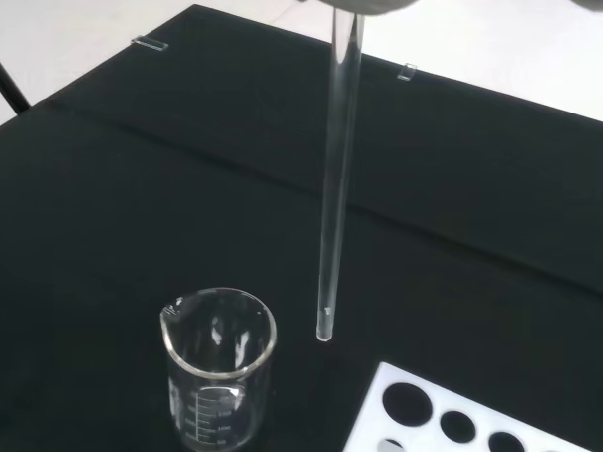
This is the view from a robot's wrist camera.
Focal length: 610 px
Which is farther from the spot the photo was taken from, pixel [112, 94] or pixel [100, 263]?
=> pixel [112, 94]
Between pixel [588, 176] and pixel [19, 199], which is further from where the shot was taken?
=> pixel [588, 176]
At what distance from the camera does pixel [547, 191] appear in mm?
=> 680
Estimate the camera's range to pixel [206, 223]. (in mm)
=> 580
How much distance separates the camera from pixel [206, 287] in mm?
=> 521
